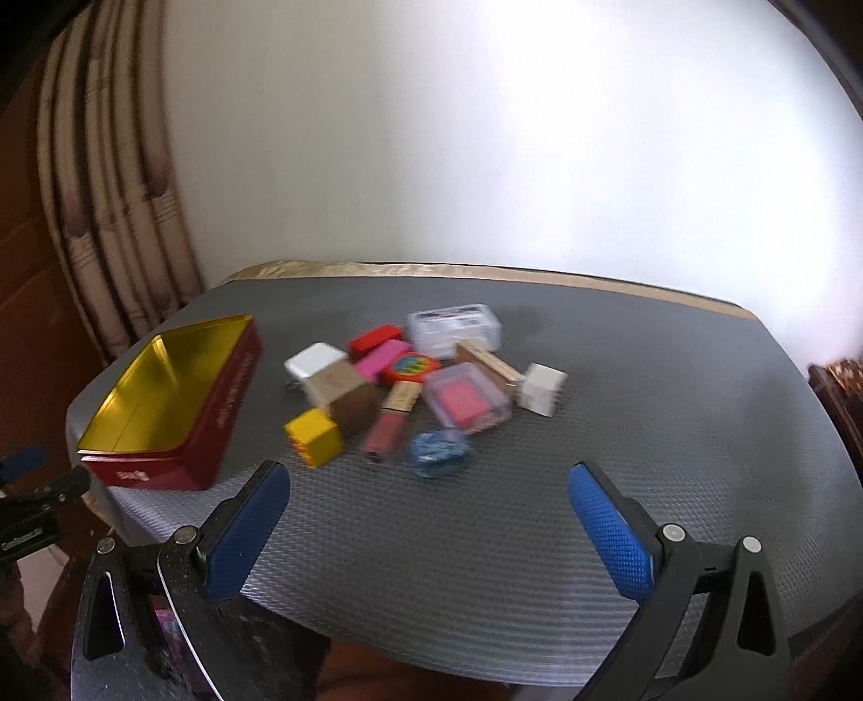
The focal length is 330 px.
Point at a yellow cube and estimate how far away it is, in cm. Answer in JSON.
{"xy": [315, 436], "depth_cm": 22.8}
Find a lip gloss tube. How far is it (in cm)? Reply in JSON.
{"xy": [385, 428], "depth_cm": 24.8}
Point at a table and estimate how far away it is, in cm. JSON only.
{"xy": [647, 431], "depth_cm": 23.1}
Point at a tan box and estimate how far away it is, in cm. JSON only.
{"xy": [348, 396], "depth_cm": 24.8}
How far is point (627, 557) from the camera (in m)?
0.06
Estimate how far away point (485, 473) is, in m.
0.22
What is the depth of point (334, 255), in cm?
66.3
